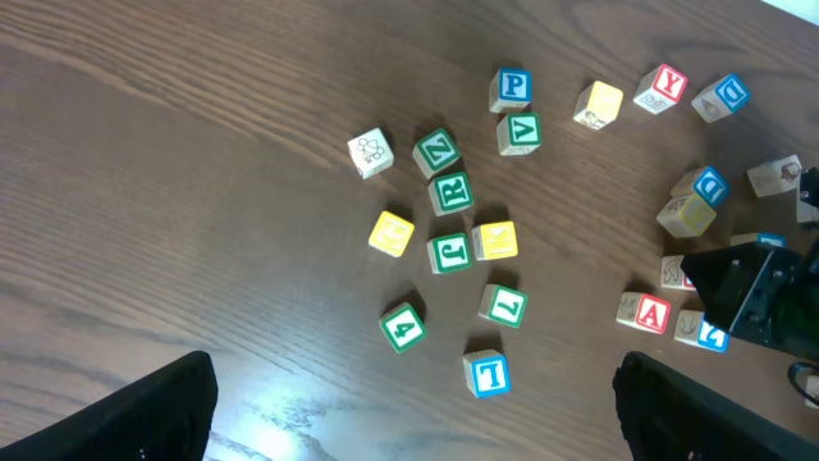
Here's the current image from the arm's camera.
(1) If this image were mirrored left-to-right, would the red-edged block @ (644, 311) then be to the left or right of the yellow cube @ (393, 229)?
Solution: left
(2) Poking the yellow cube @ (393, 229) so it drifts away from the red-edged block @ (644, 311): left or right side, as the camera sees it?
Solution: right
